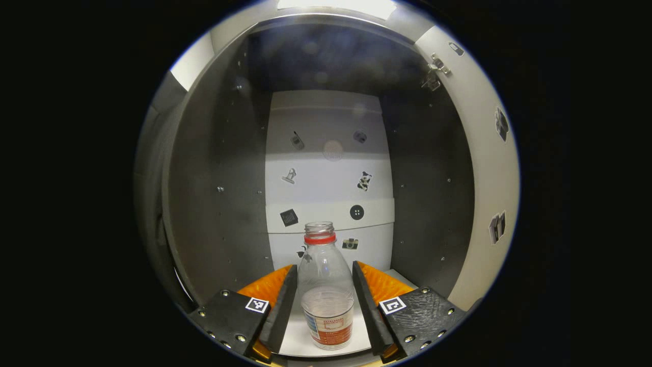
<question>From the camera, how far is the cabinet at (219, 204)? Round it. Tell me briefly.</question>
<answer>Close to 18 centimeters.</answer>
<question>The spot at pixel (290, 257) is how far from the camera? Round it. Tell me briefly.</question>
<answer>Estimated at 38 centimeters.</answer>
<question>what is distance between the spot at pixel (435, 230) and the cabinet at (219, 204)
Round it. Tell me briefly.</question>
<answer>35 centimeters or so.</answer>
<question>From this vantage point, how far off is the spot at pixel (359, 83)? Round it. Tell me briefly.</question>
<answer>Close to 38 centimeters.</answer>
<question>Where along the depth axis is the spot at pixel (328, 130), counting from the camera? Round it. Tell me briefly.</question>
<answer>Close to 43 centimeters.</answer>
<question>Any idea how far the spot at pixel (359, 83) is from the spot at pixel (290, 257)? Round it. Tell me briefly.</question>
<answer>roughly 59 centimeters</answer>
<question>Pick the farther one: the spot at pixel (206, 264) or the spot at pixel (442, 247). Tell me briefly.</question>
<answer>That's the spot at pixel (442, 247).</answer>
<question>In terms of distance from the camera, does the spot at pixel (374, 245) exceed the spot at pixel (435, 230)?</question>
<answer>yes</answer>
